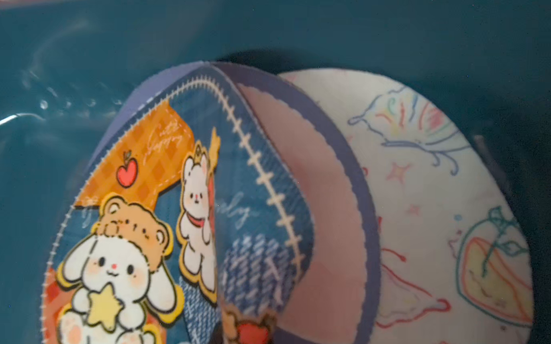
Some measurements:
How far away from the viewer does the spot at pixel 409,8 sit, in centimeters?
10.7 cm
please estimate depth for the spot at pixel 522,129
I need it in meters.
0.120 m
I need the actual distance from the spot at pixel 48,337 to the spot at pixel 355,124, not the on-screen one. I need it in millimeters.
191 mm
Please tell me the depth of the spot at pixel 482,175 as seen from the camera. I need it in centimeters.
12.5 cm
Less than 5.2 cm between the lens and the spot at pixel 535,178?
no
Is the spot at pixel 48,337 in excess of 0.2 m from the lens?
no
